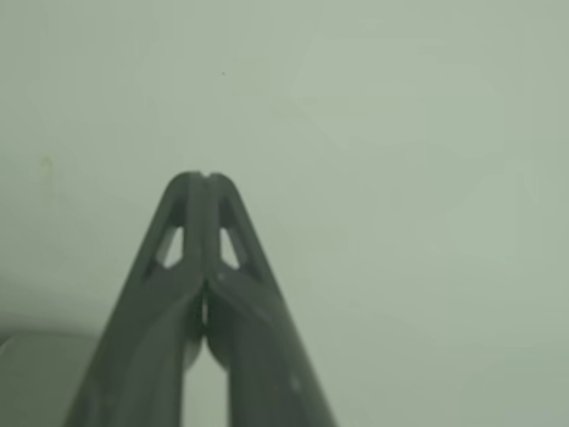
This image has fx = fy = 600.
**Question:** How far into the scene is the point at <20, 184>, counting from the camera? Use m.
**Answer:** 0.670m.

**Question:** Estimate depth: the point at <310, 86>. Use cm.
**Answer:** 61.3cm.

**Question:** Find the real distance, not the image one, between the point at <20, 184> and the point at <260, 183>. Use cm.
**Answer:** 28.6cm.

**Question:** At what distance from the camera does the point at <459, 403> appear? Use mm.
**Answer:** 848mm.

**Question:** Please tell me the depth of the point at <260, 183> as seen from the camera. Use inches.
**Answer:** 26.6in.

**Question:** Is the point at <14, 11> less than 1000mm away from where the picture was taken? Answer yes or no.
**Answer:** Yes.

